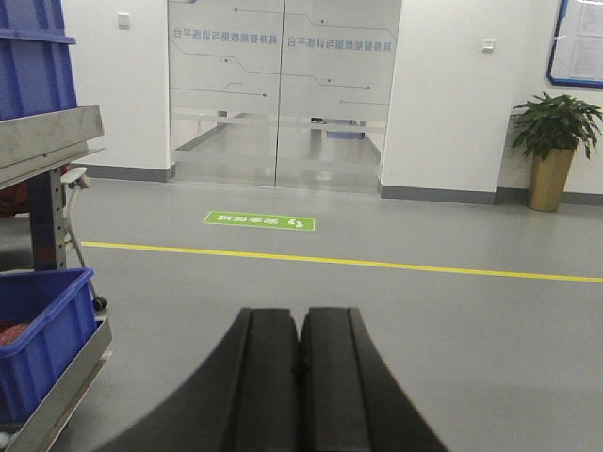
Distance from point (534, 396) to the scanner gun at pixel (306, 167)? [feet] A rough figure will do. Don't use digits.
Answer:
Not in frame
Say which is nearer to the lens: point (207, 35) or the blue bin at pixel (42, 330).
Answer:
The blue bin at pixel (42, 330)
Where in the image can you see the green sign?
Answer:
(259, 221)
Check whether the camera can see a plant.
Answer:
Yes
